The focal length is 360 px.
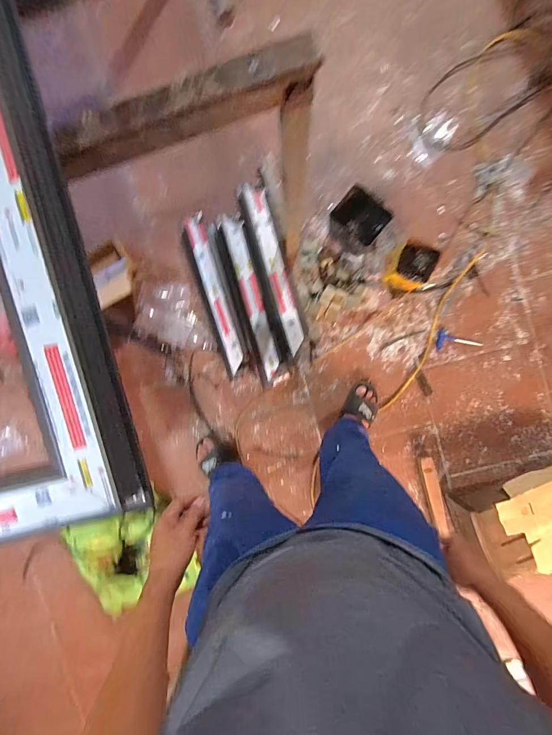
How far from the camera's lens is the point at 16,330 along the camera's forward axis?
0.399 meters

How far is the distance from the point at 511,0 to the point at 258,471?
173.1cm

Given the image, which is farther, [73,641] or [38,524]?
[73,641]

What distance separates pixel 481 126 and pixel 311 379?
0.998m

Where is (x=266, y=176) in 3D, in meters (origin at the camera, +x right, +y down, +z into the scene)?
(-0.032, -0.645, 1.200)

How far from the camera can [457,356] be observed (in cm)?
123.6

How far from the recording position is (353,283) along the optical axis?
1220 mm

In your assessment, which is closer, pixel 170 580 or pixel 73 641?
pixel 170 580

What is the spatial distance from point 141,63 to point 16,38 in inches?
47.34

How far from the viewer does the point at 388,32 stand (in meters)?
1.212

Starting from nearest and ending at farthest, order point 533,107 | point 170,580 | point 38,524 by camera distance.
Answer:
1. point 38,524
2. point 170,580
3. point 533,107

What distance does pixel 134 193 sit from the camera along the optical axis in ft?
4.163

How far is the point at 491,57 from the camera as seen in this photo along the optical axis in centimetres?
114.5

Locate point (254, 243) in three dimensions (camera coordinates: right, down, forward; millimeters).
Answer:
(-66, -374, 1071)

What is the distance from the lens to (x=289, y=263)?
120.1cm

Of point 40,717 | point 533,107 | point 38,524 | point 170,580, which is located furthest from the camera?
point 40,717

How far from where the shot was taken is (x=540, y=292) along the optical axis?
121.6 centimetres

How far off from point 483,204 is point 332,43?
78.2cm

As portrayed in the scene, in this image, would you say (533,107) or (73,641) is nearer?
(533,107)

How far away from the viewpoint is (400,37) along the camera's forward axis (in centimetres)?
120.7

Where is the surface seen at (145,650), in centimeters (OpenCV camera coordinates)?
(-15.0, 32.5, 40.9)

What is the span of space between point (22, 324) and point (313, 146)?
1.158m

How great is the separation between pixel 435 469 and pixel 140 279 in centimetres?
123.1
